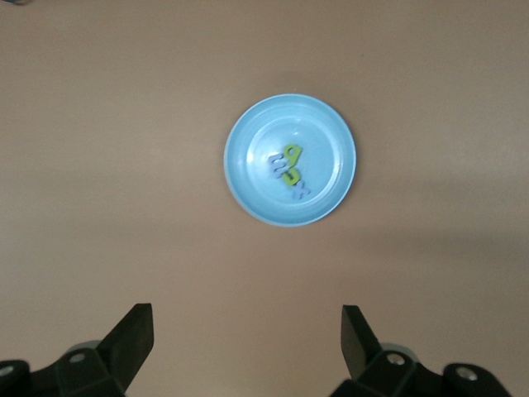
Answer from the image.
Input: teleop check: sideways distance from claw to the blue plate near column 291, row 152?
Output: Right 0.048 m.
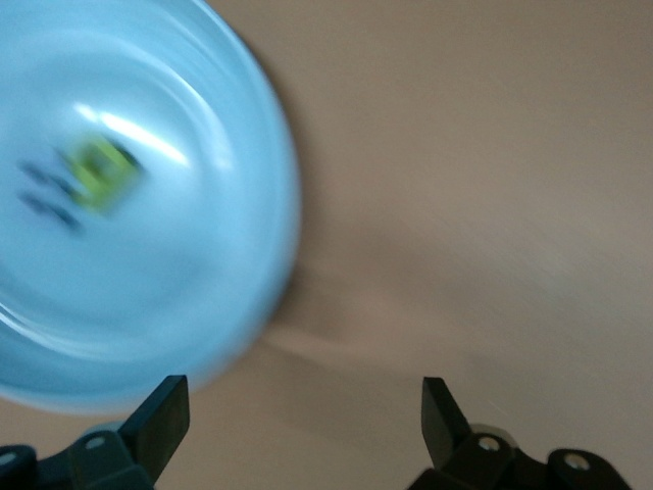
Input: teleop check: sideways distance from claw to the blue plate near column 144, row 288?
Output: Left 0.082 m.
